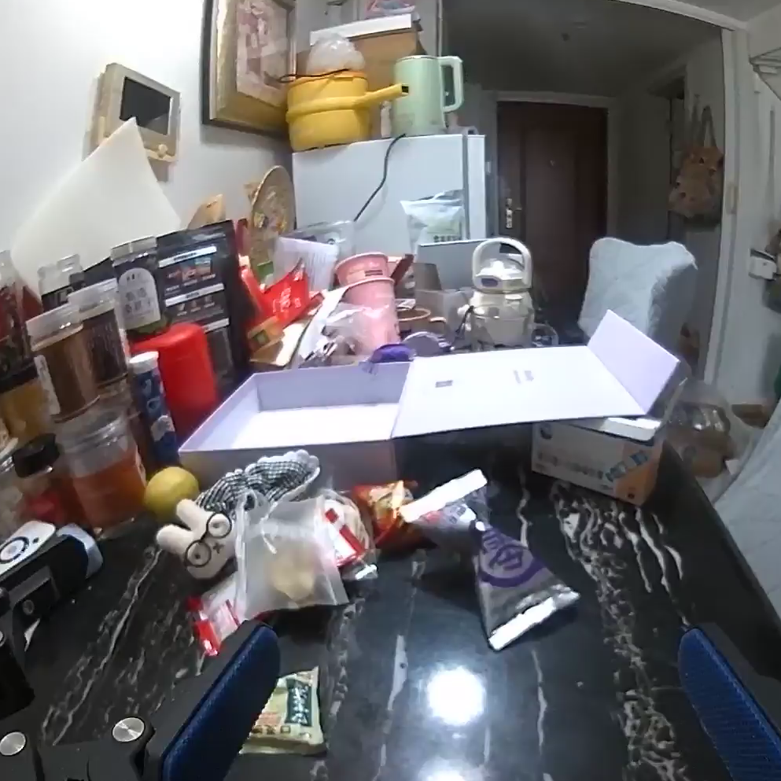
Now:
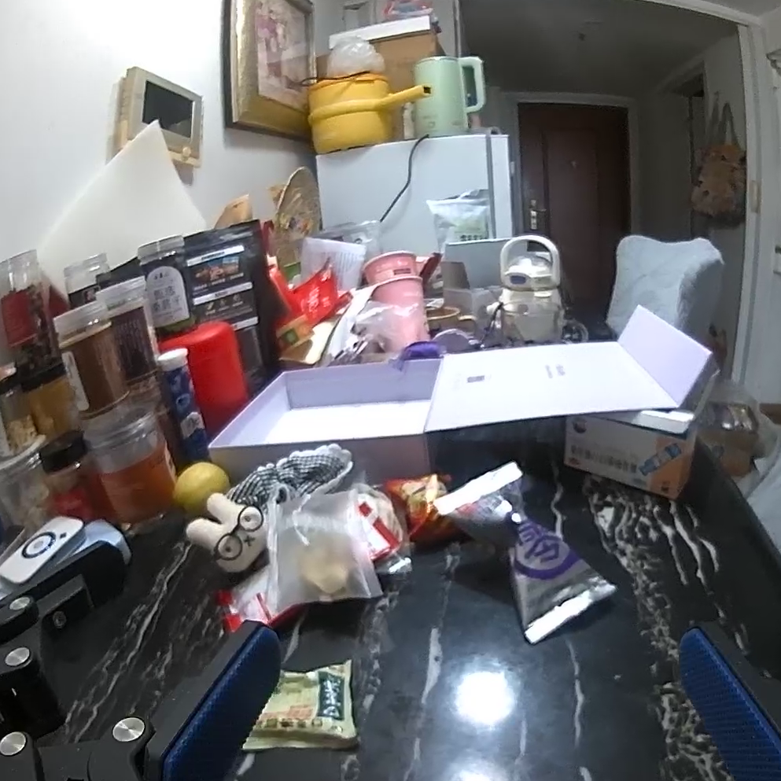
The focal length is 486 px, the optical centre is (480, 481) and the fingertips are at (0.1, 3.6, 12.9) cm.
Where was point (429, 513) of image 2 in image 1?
[395, 520]
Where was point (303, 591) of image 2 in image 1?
[271, 598]
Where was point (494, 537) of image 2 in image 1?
[459, 545]
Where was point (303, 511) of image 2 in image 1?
[271, 519]
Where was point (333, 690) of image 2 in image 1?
[300, 696]
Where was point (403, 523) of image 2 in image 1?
[369, 530]
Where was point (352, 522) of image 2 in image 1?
[319, 529]
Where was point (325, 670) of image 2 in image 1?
[293, 677]
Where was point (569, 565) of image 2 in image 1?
[533, 573]
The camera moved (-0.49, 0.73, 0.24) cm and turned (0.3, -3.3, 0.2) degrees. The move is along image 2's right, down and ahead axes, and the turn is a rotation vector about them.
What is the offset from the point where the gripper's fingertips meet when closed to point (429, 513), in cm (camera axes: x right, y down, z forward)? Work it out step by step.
Match in image 1: (395, 520)
Lens distortion: small
Without the rotation = (395, 520) rotated by (-0.3, 3.3, -0.2) degrees = (424, 522)
Shift in y = 522 − 513 = 9 px, too small to triangulate
Depth ≈ 36.7 cm
Right of the camera = (x − centre x) × depth / focal length = (429 − 480) × 36.7 / 486 = -3.9 cm
Down from the camera = (y − centre y) × depth / focal length = (513 − 481) × 36.7 / 486 = 2.4 cm
From the fingertips = (right, down, depth) − fingertips = (-3.9, 2.4, 36.7) − (0.1, 3.6, 12.9) = (-4.0, -1.2, 23.8) cm
Is that point where the fingertips would close? no
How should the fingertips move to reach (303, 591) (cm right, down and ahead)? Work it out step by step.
Match in image 1: (271, 598)
Lens distortion: too large to triangulate
Depth ≈ 28.8 cm
Right of the camera ≈ -11.2 cm
Down from the camera ≈ 6.9 cm
From the fingertips = (right, down, depth) − fingertips = (-11.2, 6.9, 28.8) − (0.1, 3.6, 12.9) = (-11.3, 3.3, 15.9) cm
Is that point where the fingertips would close? no
